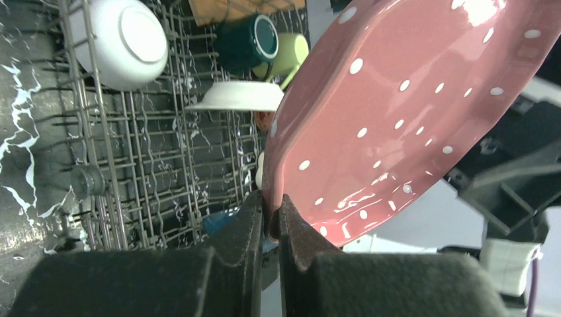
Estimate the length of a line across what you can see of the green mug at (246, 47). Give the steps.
Actual span ~ 7.6 cm
Opposite edges: (239, 20), (252, 66)
Span in pixels = sqrt((252 - 239)**2 + (66 - 20)**2) = 48 px
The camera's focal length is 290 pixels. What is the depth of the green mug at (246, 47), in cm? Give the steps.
Depth = focal length * actual span / span in pixels = 290 * 7.6 / 48 = 45.9 cm
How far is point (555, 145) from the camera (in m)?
0.206
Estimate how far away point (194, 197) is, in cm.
46.7
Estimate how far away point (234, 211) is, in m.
0.529
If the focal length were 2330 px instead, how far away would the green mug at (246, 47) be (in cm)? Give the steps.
Depth = focal length * actual span / span in pixels = 2330 * 7.6 / 48 = 368.9 cm
